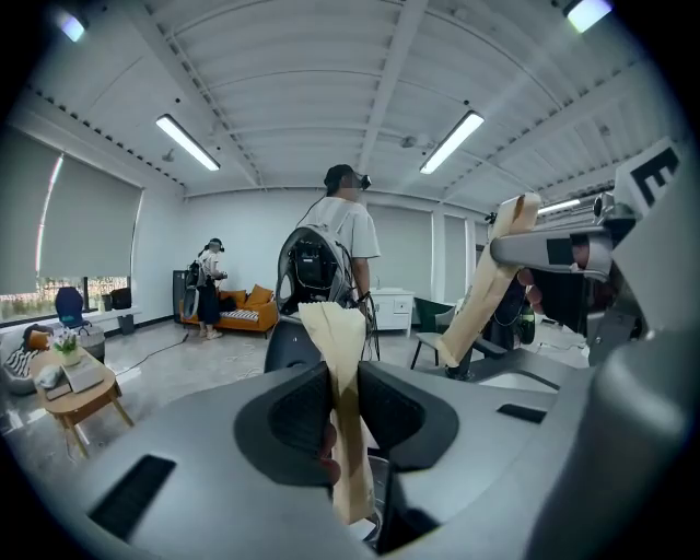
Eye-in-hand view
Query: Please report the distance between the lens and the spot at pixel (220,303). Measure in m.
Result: 2.25 meters
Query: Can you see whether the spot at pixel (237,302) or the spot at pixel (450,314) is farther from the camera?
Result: The spot at pixel (237,302)
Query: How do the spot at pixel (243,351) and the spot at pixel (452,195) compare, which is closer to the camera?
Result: The spot at pixel (243,351)
